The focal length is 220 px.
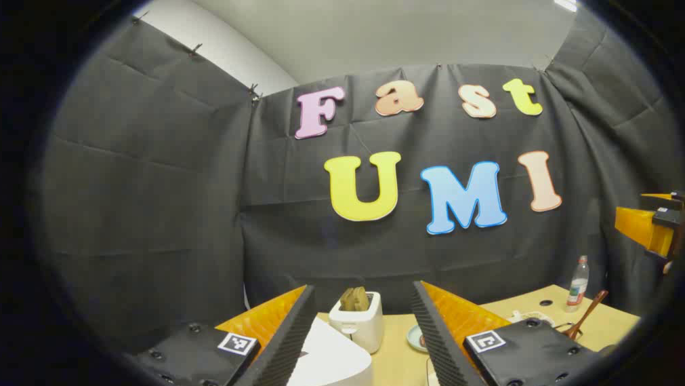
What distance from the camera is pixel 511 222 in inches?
25.82

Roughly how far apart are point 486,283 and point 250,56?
3.29 meters

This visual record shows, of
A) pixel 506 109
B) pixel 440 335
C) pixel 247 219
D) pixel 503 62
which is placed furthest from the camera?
pixel 503 62

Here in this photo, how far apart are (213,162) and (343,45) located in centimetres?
245.9

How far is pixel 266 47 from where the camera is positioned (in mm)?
2242

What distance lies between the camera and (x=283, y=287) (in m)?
0.94

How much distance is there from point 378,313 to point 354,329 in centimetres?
9.9

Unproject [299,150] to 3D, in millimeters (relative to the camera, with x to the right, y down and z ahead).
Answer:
(-224, -246, 1091)

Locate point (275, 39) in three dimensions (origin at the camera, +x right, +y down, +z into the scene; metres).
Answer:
(-0.961, -2.321, 2.092)

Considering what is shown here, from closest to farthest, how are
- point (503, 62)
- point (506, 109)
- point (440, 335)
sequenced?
point (440, 335) < point (506, 109) < point (503, 62)

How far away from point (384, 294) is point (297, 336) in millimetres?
829

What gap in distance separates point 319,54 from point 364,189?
2.67m

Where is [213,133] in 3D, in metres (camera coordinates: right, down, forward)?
(-0.712, -0.361, 0.995)

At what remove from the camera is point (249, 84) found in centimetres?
134.9

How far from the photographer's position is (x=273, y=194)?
41.96 inches

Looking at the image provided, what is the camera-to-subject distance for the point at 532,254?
1.881ft

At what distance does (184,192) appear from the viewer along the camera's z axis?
798mm

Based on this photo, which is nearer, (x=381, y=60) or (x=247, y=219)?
(x=247, y=219)

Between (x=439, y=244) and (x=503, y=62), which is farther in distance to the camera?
(x=503, y=62)

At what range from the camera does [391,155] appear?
2.980 feet

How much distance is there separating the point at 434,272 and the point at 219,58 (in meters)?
2.76

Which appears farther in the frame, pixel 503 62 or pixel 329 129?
pixel 503 62

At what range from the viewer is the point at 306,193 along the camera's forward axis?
1.00 metres
